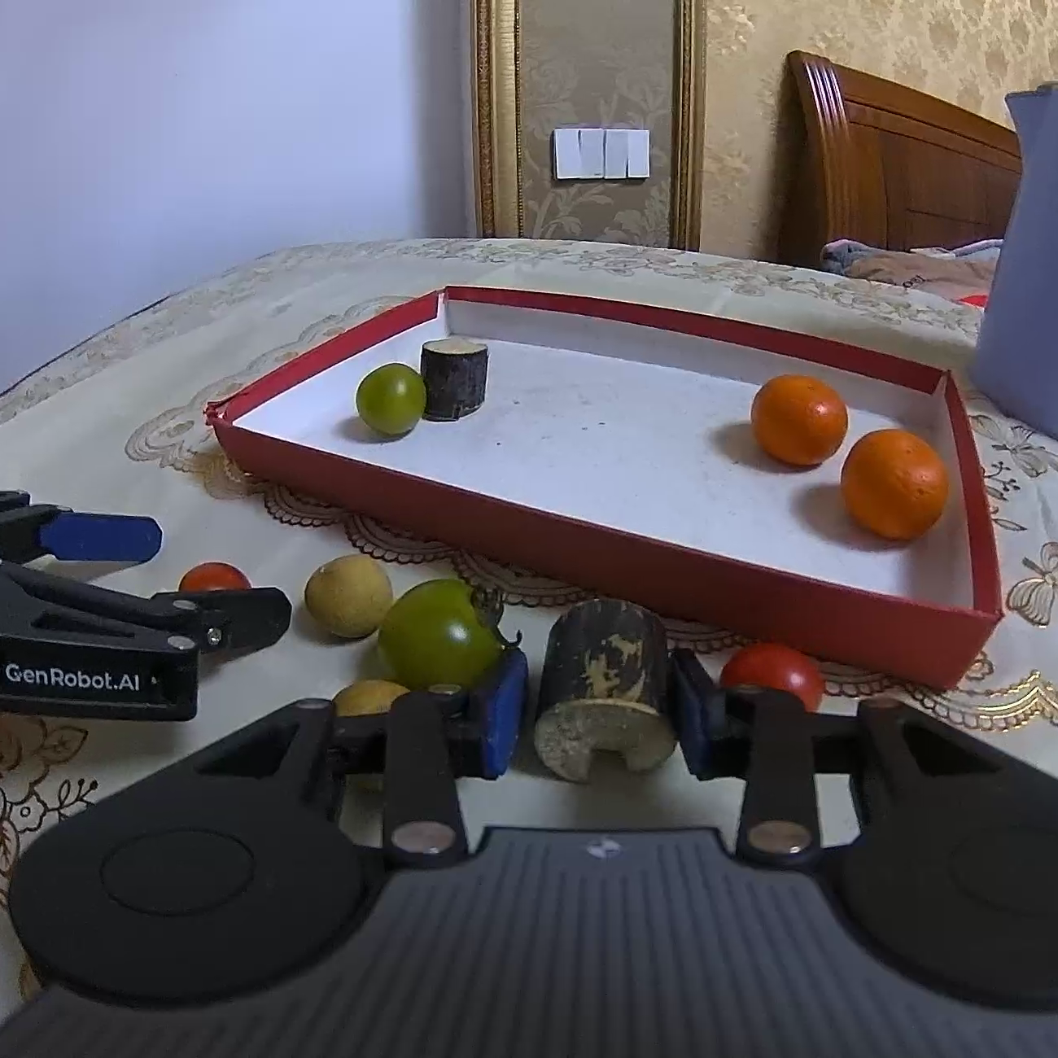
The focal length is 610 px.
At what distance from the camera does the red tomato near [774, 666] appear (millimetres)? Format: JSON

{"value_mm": 143}

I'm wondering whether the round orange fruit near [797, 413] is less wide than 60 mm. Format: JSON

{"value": true}

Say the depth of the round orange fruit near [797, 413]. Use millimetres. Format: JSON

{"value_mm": 244}

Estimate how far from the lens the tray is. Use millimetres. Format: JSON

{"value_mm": 255}

